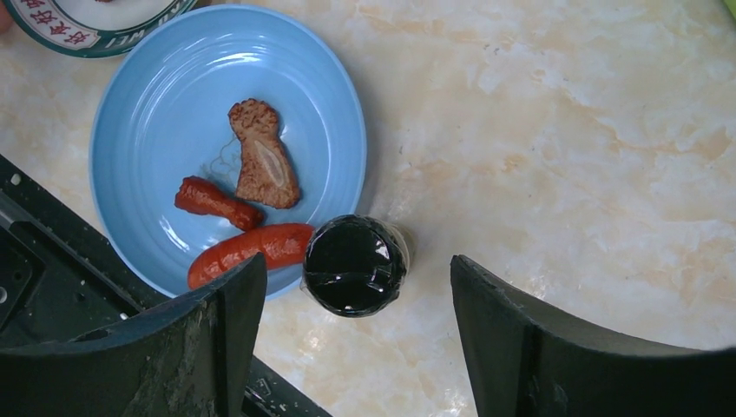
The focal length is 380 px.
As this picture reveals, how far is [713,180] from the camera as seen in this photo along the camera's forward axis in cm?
21.8

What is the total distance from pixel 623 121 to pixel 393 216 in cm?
15.3

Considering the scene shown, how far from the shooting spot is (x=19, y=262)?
296 mm

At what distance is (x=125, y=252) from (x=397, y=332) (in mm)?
193

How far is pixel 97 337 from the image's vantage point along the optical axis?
0.234 ft

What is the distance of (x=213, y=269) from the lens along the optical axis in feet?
0.78

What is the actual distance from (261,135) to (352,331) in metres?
0.15

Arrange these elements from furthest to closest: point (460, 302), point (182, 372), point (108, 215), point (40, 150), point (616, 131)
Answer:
point (40, 150) > point (108, 215) > point (616, 131) > point (460, 302) > point (182, 372)

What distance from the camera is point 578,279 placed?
0.756 feet

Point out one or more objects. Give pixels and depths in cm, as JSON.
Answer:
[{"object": "kitchen counter", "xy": [564, 129], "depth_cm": 23.3}, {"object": "black-capped bottle", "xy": [356, 266], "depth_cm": 14.5}, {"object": "blue plate", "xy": [147, 96], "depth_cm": 26.8}]

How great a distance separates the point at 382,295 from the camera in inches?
5.69

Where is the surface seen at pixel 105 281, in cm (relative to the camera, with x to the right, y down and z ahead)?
(-21.0, 5.6, 29.7)

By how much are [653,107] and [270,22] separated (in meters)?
0.24

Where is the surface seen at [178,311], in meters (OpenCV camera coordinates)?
(-0.045, 0.024, 0.089)

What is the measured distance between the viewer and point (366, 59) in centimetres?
25.6

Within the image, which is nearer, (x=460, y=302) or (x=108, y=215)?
(x=460, y=302)

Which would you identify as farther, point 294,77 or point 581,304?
point 294,77

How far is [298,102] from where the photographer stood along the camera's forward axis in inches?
10.06
